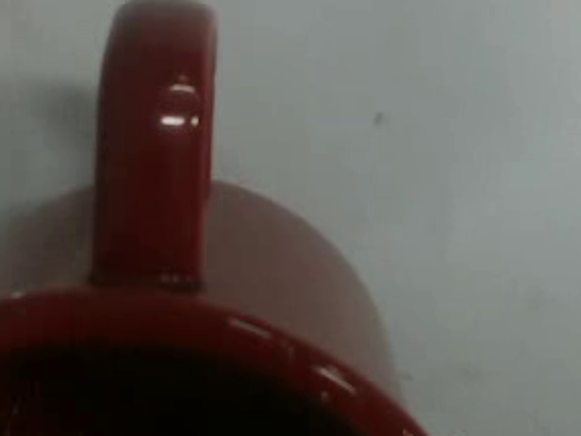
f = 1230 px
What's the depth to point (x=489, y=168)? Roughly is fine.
approx. 0.23 m
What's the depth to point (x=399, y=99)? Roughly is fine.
approx. 0.23 m
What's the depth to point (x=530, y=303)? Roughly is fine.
approx. 0.24 m
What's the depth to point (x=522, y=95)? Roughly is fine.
approx. 0.23 m
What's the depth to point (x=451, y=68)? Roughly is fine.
approx. 0.23 m
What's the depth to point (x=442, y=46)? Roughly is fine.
approx. 0.23 m
